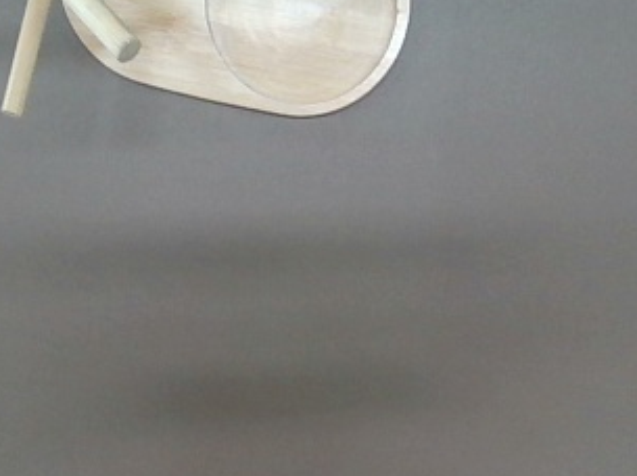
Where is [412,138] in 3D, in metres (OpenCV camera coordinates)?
(0.062, -0.064, 0.544)

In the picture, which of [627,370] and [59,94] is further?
[627,370]

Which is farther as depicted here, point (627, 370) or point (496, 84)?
point (627, 370)

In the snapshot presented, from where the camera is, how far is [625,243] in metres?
0.56

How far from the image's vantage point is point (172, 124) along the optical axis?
537 millimetres

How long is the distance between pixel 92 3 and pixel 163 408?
1.185ft

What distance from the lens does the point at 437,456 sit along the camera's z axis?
585 millimetres

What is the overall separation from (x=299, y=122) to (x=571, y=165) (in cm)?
18.4

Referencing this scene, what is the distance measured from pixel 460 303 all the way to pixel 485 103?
136mm

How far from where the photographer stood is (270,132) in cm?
54.1

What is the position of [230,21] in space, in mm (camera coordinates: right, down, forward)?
(-55, -133, 520)

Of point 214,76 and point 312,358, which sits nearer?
point 214,76

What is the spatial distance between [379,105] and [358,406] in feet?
0.69

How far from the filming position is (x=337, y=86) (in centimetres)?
52.9

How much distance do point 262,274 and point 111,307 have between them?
10.7 centimetres

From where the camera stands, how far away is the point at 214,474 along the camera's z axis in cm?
58.1

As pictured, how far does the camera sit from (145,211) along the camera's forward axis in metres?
0.55

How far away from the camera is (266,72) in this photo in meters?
0.53

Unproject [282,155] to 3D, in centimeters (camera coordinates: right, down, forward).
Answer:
(-2.3, -5.3, 54.3)

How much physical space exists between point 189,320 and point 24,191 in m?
0.14

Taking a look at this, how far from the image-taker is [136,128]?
1.762 feet
